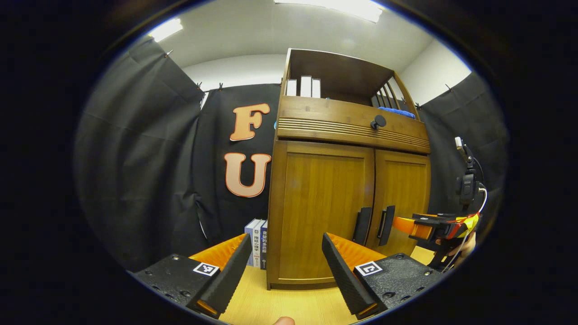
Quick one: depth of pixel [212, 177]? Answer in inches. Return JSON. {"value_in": 30.7}
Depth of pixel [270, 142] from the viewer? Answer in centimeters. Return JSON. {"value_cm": 79.1}
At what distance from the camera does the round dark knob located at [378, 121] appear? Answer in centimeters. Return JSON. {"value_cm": 28.9}
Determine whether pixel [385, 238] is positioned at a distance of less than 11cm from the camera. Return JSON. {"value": false}
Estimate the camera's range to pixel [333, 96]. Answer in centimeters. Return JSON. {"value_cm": 67.7}
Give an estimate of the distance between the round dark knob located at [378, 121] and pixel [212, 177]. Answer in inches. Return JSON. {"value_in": 33.9}
